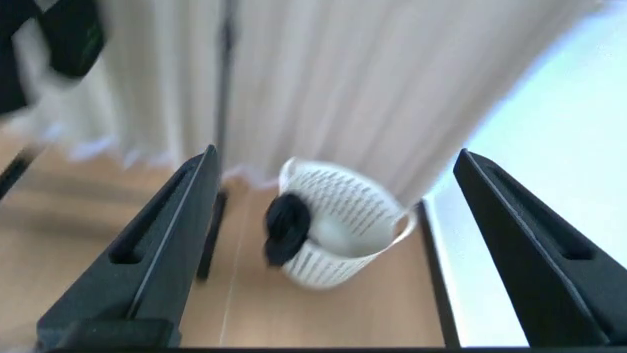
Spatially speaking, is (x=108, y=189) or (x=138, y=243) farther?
(x=108, y=189)

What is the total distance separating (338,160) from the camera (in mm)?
1399

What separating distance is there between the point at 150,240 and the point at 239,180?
140.6 cm

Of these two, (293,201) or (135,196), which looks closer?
(293,201)

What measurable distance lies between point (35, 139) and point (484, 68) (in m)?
1.75

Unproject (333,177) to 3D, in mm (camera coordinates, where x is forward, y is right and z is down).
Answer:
(1261, 79, 5)

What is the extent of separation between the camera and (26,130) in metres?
1.28

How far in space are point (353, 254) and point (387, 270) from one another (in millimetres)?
173

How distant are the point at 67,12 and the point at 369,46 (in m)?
0.76

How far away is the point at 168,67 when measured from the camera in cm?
103.9

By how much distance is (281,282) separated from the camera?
1.22 m

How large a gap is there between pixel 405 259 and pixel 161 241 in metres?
1.44

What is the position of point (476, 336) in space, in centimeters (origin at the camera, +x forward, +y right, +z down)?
(109.0, 55.9, 54.8)

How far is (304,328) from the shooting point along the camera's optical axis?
112.7 cm

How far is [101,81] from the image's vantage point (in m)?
1.09

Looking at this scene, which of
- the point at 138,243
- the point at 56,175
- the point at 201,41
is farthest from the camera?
the point at 56,175

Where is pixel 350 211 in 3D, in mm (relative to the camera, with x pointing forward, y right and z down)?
(1345, 155, 147)

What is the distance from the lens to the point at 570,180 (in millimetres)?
888

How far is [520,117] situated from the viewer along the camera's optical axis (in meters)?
1.10

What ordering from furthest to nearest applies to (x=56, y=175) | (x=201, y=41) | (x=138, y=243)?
(x=56, y=175)
(x=201, y=41)
(x=138, y=243)

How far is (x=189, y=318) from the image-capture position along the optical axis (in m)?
1.06

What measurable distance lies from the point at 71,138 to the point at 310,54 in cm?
103.3

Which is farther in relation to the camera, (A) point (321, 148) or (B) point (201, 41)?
(A) point (321, 148)
